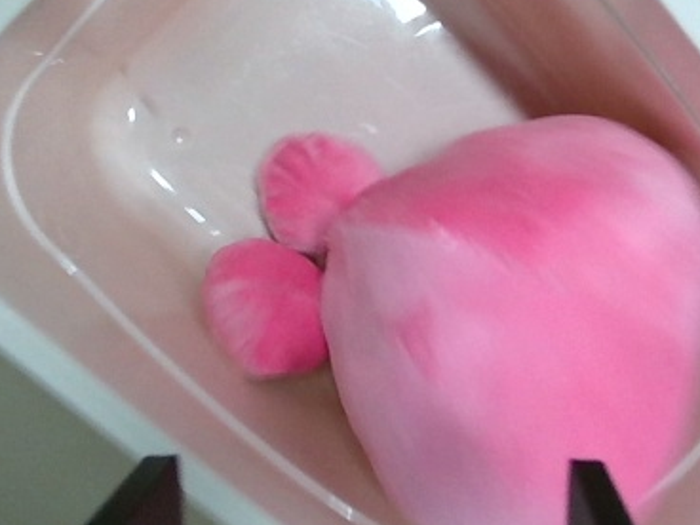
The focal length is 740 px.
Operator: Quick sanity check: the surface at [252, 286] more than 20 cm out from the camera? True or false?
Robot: True
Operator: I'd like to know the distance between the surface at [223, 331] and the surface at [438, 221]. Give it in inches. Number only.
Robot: 5.8
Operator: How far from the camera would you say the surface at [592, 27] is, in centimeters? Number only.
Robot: 28.4
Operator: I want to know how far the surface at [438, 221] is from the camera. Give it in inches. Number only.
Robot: 9.8
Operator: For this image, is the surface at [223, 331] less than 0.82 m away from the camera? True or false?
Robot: True
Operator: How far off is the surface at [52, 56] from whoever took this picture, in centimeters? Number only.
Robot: 28.2
